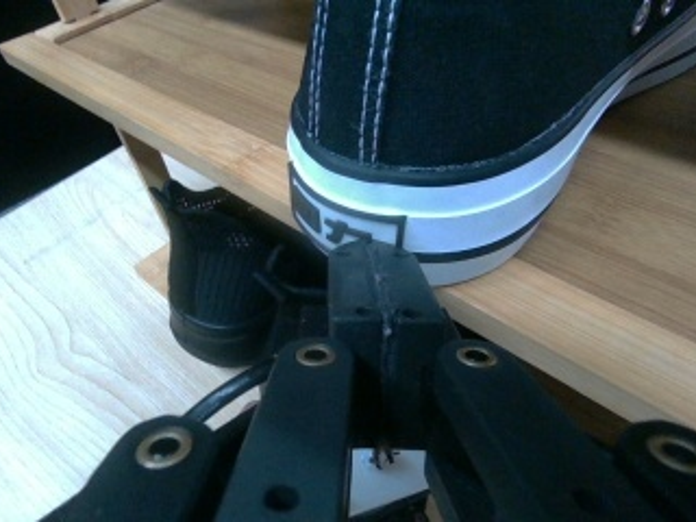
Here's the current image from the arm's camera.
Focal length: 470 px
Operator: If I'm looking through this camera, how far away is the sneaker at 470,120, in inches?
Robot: 4.0
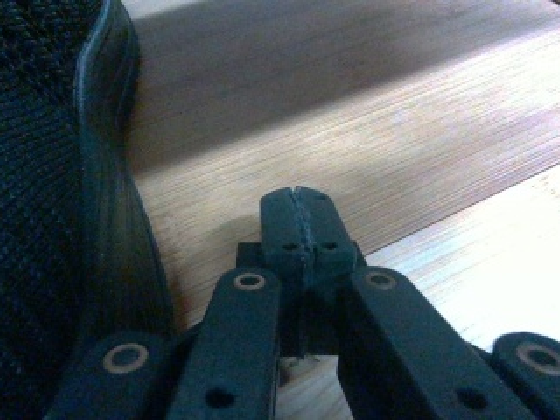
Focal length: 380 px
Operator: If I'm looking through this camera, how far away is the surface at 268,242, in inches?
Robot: 3.1
